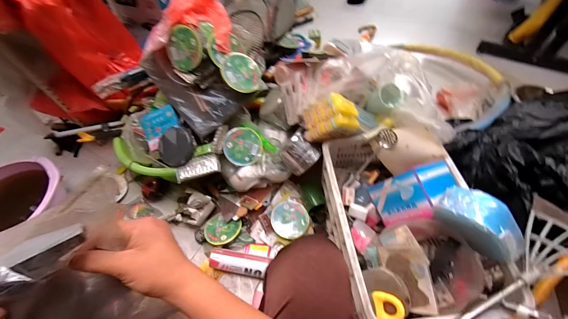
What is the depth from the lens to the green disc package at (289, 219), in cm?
92.6
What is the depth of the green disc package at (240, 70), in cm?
86.6
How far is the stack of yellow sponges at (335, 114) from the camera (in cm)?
82.3
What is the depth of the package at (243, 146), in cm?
92.2
